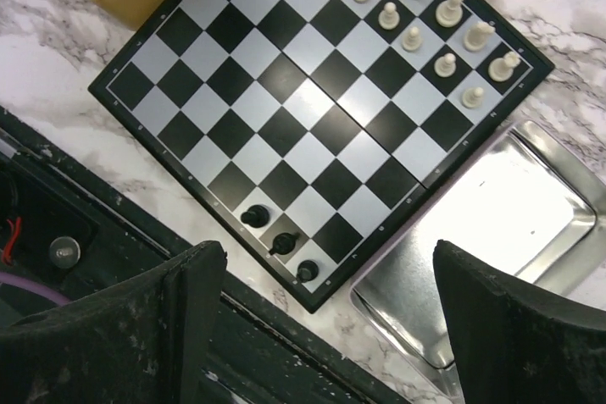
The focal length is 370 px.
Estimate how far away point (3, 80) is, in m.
0.34
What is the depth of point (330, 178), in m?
0.30
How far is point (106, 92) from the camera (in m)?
0.32
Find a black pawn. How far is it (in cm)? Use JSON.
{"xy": [257, 217], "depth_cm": 30.2}
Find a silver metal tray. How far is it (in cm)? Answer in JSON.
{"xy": [526, 209], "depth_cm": 30.5}
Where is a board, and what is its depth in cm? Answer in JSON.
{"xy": [304, 120], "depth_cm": 30.5}
